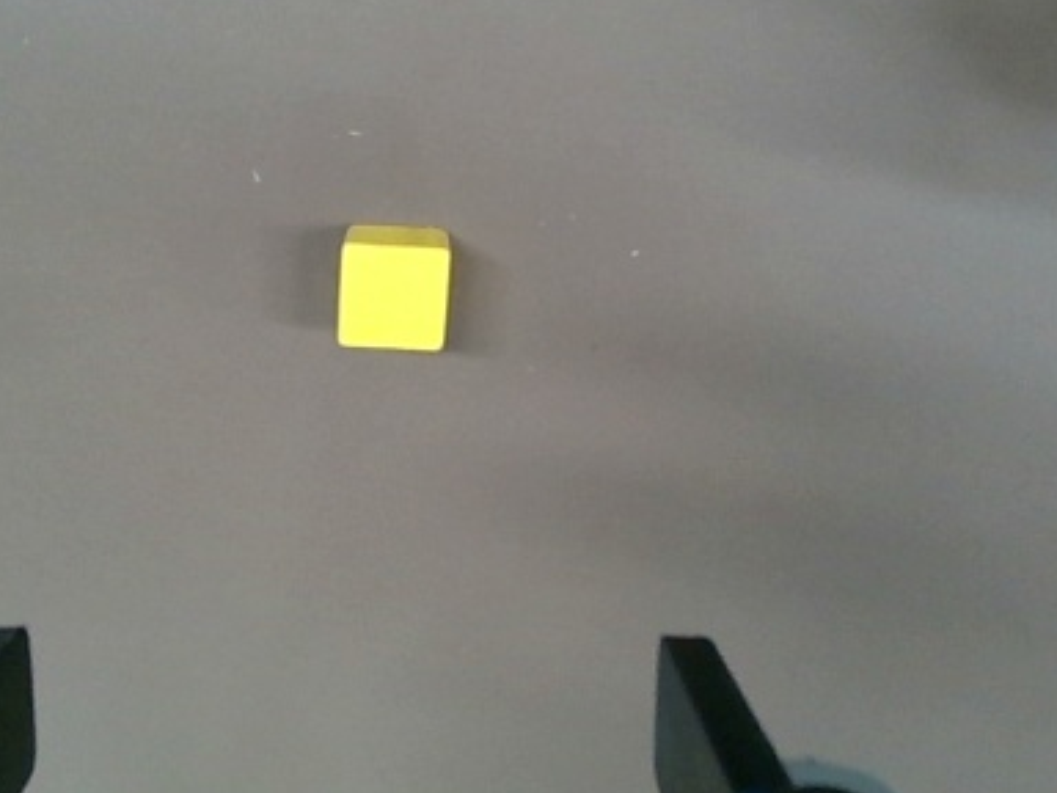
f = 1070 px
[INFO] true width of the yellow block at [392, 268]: 4.9 cm
